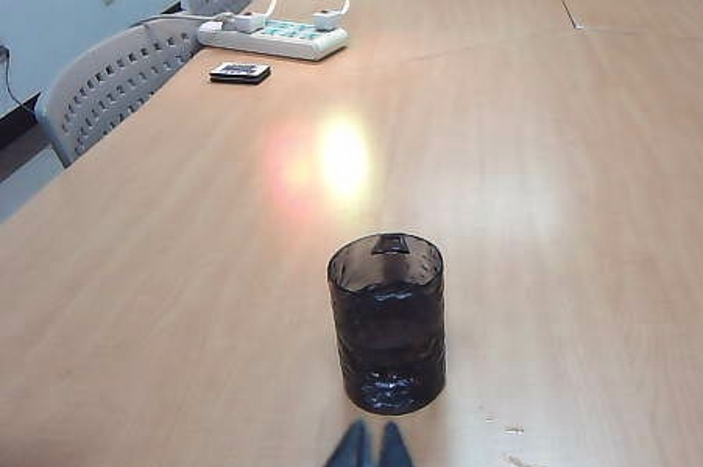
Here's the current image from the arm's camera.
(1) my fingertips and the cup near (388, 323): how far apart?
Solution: 35.6 centimetres
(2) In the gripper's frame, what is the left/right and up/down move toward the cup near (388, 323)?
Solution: left by 2.4 centimetres and down by 23.9 centimetres
